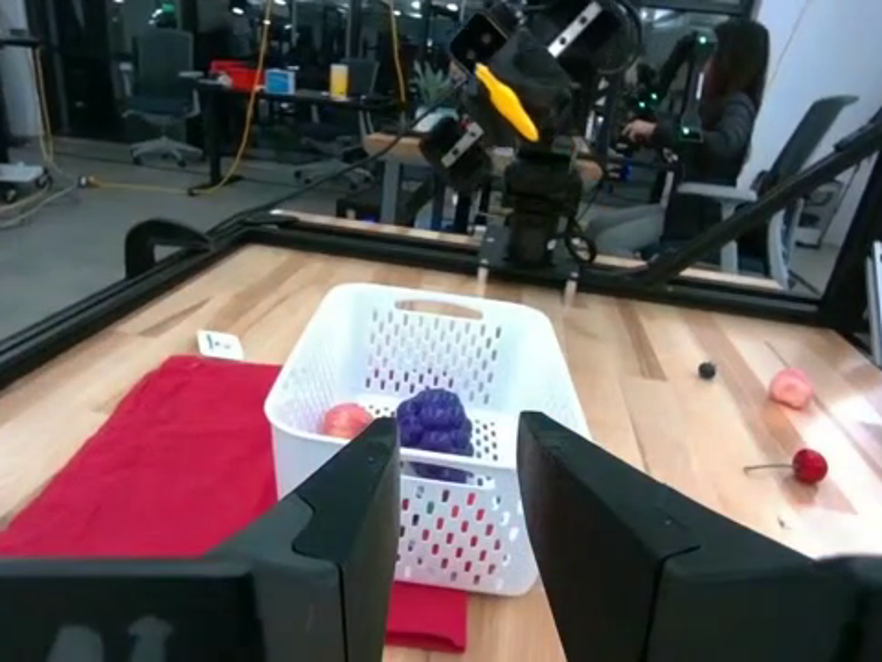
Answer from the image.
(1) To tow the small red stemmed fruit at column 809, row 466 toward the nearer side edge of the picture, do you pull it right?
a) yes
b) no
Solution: a)
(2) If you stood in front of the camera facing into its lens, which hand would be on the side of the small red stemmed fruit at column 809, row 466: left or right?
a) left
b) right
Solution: a)
